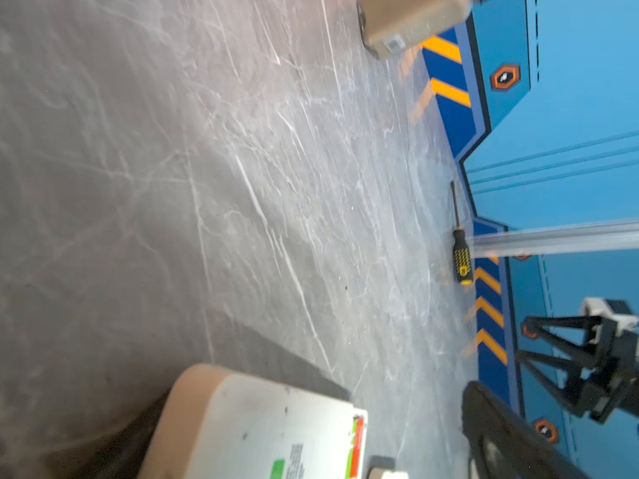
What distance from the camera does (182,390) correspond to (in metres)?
0.075

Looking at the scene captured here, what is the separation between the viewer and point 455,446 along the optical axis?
38.4cm

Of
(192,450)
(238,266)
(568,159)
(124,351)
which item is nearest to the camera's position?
(192,450)

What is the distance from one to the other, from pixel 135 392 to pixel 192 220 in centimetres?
5.4

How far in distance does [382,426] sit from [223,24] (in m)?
0.256

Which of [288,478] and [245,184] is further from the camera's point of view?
[245,184]

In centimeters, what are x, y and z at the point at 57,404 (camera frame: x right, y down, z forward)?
(-6.6, 3.9, 7.4)

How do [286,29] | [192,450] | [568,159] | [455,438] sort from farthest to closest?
[568,159] → [455,438] → [286,29] → [192,450]

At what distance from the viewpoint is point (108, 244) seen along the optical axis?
0.284 feet

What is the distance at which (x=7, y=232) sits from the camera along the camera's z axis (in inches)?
2.77

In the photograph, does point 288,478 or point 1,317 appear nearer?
point 1,317

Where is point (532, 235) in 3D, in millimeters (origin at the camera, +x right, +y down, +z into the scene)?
(568, -9, 741)

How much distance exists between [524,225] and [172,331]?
0.874m

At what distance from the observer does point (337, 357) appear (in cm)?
17.7

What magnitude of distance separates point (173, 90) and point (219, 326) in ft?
0.280

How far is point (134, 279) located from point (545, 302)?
0.856 meters

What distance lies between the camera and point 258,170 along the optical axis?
13.8cm

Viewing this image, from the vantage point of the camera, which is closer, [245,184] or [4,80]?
[4,80]

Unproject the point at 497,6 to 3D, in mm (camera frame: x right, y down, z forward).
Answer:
(253, -309, 393)

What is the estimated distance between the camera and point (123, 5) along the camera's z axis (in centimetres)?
9.6

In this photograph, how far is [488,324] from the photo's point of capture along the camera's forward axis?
72.2cm

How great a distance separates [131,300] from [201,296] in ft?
0.076

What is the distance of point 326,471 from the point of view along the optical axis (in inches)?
4.58
